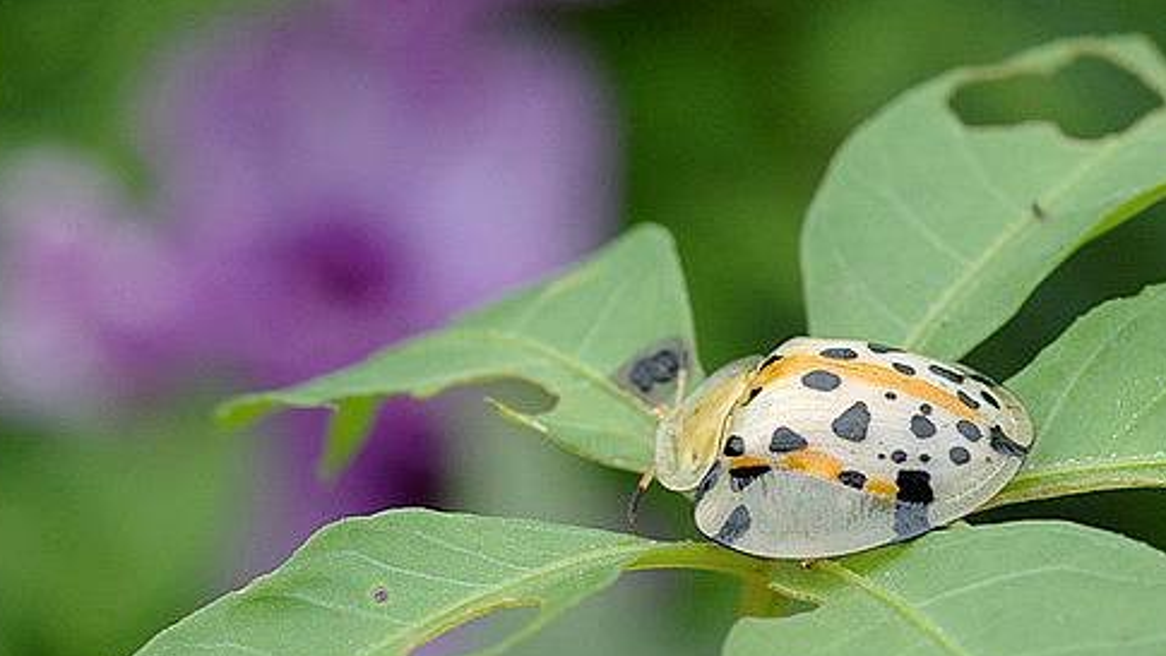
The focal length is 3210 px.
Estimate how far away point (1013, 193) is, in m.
0.13
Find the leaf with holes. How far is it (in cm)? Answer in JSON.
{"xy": [313, 654], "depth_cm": 10.5}
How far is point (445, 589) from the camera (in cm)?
10.7
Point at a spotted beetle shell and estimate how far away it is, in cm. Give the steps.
Location: (849, 450)
Opposite edges: (662, 474), (1027, 421)
Size in the image = √((1027 - 662)² + (474 - 421)²) = 369 px
Actual size ≈ 1.3 cm
Depth = focal length · actual size / size in the image = 3210 · 1.3 / 369 = 11.3 cm
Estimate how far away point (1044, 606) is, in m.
0.10
